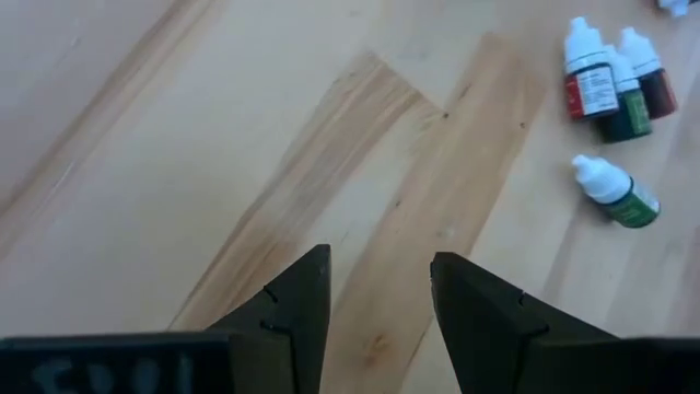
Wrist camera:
the small bottle near (623, 198) left-right offset from the jaws: right: 4.6 inches
the small bottle near (623, 198) approach depth from fingertips: 2.3 inches
